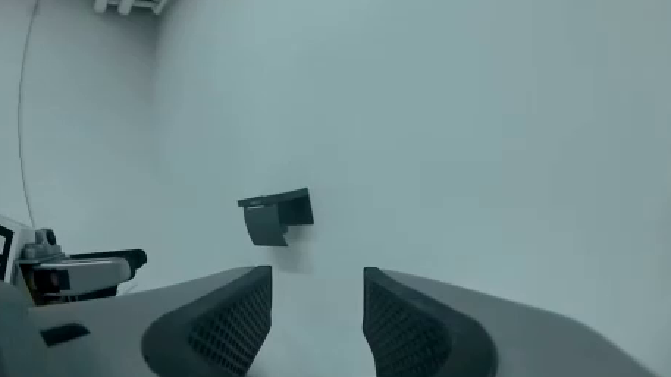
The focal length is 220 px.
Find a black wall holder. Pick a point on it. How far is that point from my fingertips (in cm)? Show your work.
Where the fingertips would meet: at (300, 263), depth ≈ 10.7 cm
Black wall holder: at (276, 213), depth ≈ 50.8 cm
Forward = object depth - fingertip depth = 50.8 - 10.7 = 40.1 cm
Right of the fingertips ≈ -8.2 cm
Down from the fingertips ≈ 7.3 cm
Total distance = sqrt(forward^2 + right^2 + down^2) = sqrt(40.1^2 + (-8.2)^2 + 7.3^2) = 41.6 cm
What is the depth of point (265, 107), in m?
0.673
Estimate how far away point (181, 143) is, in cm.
100.2
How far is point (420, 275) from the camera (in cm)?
41.6
